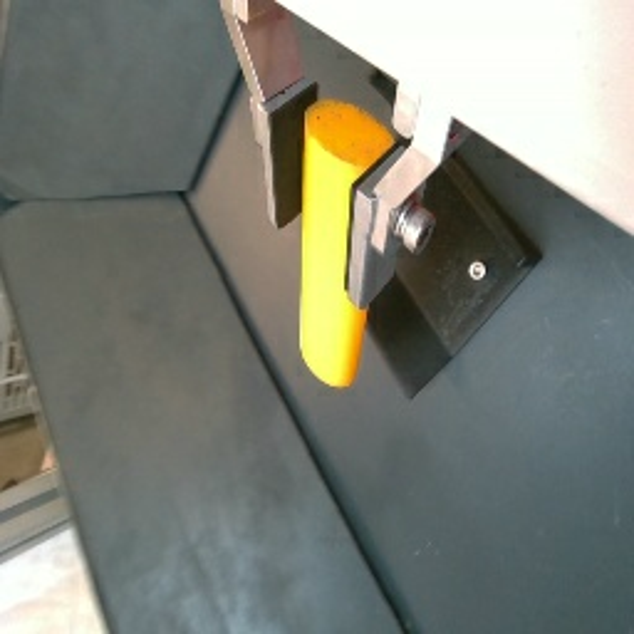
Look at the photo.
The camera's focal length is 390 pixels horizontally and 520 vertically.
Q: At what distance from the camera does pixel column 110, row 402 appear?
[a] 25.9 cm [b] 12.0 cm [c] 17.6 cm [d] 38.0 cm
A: d
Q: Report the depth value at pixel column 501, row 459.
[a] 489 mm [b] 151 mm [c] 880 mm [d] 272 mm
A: d
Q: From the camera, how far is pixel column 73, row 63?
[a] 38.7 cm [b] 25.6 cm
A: a
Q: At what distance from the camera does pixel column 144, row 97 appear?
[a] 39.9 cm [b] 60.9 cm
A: a
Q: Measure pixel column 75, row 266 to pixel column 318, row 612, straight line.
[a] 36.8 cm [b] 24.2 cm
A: a
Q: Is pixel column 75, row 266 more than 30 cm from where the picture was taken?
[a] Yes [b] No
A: a
